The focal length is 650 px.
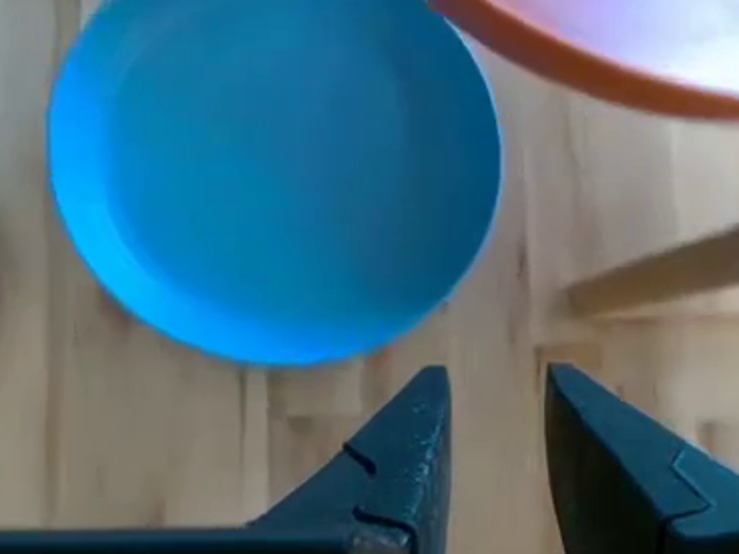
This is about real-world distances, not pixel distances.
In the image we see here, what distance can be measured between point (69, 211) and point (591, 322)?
0.251m

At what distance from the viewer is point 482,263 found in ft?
1.092

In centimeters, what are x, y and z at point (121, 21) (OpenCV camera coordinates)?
(-10.9, -11.4, 30.2)

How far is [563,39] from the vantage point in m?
0.148

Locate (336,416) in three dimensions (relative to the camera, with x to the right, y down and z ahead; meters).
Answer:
(-0.015, 0.066, 0.313)

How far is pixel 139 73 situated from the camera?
311 millimetres

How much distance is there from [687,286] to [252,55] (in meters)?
0.227

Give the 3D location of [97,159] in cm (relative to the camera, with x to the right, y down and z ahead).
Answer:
(-11.9, -5.2, 30.1)

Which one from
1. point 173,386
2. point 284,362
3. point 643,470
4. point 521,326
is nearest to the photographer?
point 643,470

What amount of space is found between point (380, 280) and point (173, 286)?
94 millimetres

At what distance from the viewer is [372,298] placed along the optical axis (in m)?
0.312

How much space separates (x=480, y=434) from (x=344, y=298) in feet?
0.314

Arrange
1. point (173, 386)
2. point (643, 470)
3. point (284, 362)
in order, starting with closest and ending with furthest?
point (643, 470), point (284, 362), point (173, 386)

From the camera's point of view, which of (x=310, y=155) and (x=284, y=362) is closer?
(x=284, y=362)

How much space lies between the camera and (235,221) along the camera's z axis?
1.036ft

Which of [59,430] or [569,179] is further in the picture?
[569,179]

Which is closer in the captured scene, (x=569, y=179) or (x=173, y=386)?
(x=173, y=386)

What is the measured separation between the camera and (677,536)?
5.6 cm

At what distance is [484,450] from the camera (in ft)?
1.045

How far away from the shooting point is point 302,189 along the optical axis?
0.322 m

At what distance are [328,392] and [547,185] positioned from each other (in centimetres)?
15.8

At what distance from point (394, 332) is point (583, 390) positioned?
0.199 metres

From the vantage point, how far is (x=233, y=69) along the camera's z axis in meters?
0.323
